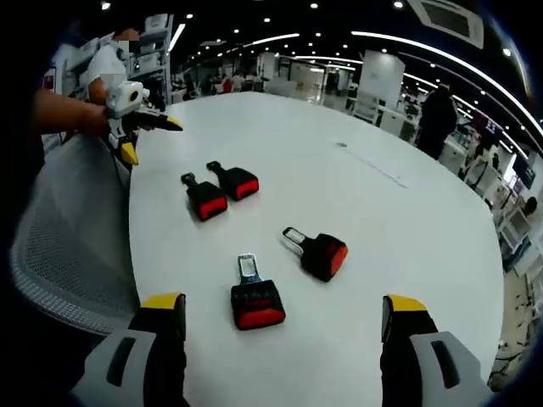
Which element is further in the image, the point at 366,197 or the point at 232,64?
the point at 232,64

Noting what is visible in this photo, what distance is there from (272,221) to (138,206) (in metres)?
0.267

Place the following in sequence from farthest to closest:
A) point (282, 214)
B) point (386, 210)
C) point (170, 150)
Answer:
point (170, 150)
point (386, 210)
point (282, 214)

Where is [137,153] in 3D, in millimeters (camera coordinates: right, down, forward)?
(-478, -192, 458)

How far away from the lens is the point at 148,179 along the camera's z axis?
34.6cm

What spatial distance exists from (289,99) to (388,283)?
1545mm

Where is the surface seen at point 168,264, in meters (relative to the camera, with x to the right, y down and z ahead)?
(-0.147, 0.074, 0.203)

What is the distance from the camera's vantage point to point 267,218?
0.926ft

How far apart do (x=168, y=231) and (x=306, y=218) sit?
0.732ft

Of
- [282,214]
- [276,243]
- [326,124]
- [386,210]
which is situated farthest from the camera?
[326,124]

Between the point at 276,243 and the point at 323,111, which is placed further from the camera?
the point at 323,111

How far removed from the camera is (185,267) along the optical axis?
0.205 metres

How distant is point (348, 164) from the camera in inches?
17.93

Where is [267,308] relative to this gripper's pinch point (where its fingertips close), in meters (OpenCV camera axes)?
(-0.013, 0.034, 0.031)

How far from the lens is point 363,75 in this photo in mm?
3521

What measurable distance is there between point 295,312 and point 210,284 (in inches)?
4.12

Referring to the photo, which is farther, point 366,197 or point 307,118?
point 307,118

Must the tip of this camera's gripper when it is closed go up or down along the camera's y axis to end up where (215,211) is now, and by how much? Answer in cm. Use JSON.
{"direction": "up", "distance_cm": 5.9}

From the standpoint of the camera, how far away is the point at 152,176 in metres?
0.355

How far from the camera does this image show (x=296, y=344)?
14.9 cm

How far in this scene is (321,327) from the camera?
16.3 cm

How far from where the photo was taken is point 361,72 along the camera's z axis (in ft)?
11.742

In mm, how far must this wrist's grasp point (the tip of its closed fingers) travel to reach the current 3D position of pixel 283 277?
87

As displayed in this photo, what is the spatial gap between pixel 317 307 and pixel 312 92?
5.973m

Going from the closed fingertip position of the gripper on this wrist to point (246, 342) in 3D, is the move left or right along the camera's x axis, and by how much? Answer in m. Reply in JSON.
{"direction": "left", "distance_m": 0.036}

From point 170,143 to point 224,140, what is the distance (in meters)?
0.197

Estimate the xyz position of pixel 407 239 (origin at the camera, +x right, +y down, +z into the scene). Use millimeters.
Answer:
(240, 55, 265)
